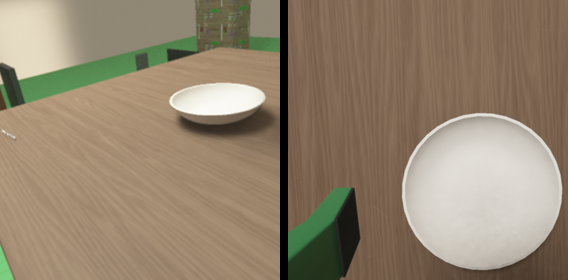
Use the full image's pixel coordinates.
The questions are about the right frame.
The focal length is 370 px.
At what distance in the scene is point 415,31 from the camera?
40.4cm

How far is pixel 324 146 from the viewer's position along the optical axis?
1.391 feet

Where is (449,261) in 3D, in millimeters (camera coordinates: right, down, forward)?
(23, 128, 389)

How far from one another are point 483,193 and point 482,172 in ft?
0.077

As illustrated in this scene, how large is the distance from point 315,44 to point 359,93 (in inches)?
2.82

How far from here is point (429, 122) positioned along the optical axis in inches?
16.26

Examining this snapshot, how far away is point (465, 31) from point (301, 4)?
18.2 cm

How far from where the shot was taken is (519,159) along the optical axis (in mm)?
401

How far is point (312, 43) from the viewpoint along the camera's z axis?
1.358 ft

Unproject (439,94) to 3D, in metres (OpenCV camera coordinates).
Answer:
(0.012, -0.050, 0.409)

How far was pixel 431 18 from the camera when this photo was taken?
15.82 inches

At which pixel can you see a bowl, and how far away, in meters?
(482, 191), 0.412 meters

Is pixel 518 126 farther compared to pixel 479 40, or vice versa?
pixel 479 40

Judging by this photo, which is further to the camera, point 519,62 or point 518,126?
point 519,62

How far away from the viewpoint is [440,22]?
0.402 metres

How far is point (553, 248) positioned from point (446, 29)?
0.898ft

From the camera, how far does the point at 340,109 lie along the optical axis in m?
0.419
